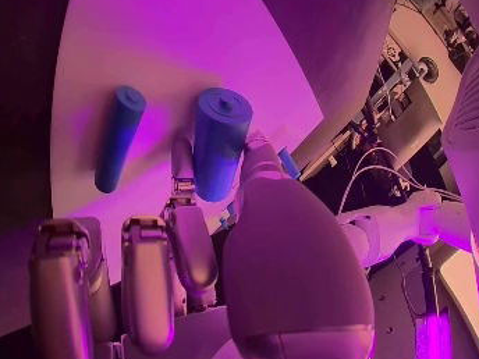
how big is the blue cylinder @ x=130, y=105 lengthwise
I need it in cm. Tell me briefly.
close to 4.8cm
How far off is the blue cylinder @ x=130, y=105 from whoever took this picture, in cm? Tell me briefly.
Estimated at 6.8cm.
